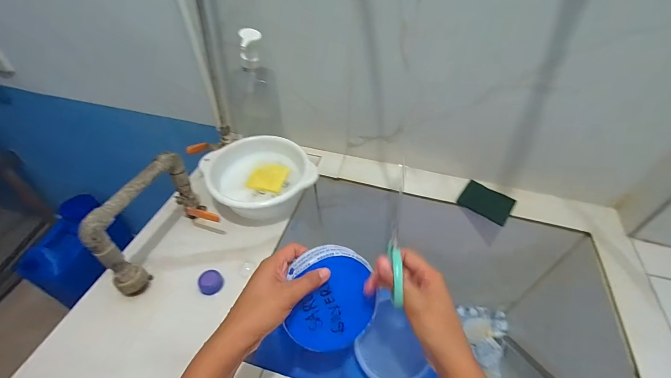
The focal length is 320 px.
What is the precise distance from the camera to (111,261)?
473 millimetres

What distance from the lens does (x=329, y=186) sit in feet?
2.429

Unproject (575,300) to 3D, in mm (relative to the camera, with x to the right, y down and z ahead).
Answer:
(483, 224, 638)

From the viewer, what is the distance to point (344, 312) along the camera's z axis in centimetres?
37.8

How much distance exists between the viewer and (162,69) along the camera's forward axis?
1.181 metres

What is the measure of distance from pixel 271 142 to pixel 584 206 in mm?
697

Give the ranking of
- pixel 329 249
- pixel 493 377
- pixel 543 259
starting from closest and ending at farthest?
pixel 329 249 < pixel 543 259 < pixel 493 377

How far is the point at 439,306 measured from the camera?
0.957 feet

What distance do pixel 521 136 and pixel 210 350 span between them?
624mm

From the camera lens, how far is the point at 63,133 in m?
1.293

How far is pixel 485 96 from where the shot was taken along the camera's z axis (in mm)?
599

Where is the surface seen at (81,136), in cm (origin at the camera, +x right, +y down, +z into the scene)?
(-104.2, -21.5, 130.0)

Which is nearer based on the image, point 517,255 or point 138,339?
point 138,339

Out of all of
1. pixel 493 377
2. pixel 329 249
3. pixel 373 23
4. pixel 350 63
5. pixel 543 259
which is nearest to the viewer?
pixel 329 249

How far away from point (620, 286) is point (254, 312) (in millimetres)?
625

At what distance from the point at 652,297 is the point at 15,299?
2194 mm

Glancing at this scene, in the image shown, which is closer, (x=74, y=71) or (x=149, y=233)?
(x=149, y=233)

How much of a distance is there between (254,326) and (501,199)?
0.585 metres

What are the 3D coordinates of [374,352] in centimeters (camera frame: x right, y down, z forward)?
(5.3, 21.9, 42.8)

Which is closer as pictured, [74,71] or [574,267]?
[574,267]

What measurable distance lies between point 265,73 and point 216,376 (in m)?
0.566

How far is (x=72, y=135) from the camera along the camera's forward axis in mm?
1306

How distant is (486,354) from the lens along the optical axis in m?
0.814
